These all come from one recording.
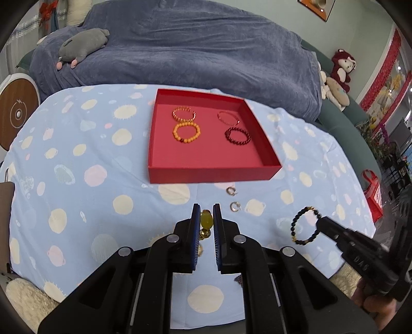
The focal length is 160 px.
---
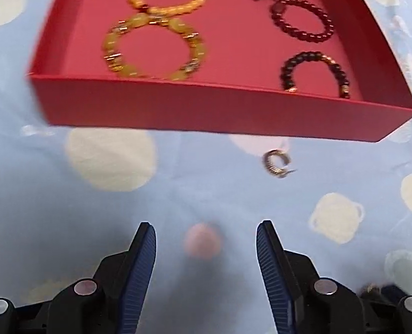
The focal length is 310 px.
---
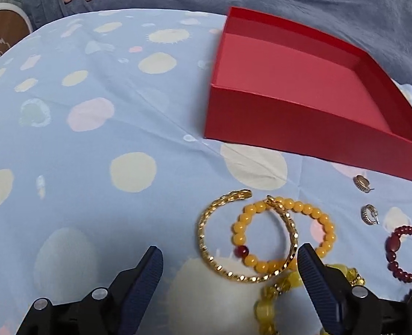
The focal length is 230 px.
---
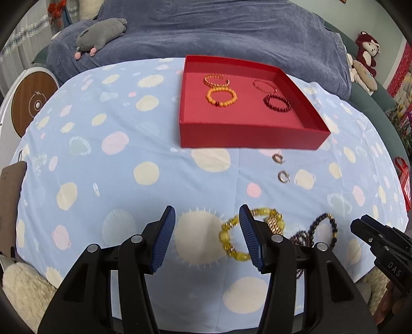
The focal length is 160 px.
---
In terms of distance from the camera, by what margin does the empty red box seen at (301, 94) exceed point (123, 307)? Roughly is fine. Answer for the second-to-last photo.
17 centimetres
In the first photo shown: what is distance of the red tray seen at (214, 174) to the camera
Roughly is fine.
26 centimetres
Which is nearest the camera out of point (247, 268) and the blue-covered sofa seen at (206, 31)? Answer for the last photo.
Point (247, 268)
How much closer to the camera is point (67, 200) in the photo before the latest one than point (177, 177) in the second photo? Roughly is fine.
4 centimetres
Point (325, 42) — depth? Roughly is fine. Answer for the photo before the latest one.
29 centimetres
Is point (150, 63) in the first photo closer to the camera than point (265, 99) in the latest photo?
No
